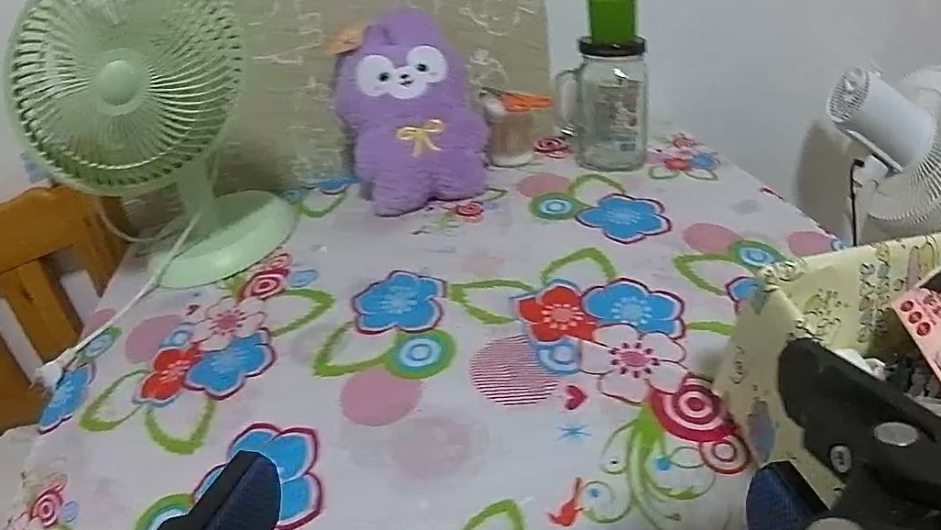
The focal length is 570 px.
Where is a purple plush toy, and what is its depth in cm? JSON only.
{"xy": [410, 116], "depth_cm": 51.9}
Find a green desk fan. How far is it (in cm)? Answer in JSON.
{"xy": [125, 59], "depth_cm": 31.6}
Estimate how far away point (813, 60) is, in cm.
73.8
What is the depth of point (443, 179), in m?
0.541
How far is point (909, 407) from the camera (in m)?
0.076
